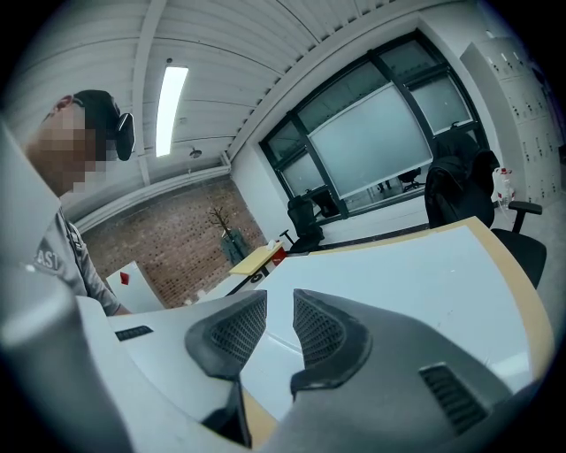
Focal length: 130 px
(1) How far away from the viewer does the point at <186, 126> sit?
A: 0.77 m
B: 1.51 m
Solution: B: 1.51 m
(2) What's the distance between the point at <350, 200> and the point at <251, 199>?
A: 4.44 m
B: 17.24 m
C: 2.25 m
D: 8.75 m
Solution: C: 2.25 m
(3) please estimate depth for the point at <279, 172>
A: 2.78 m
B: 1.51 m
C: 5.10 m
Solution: A: 2.78 m
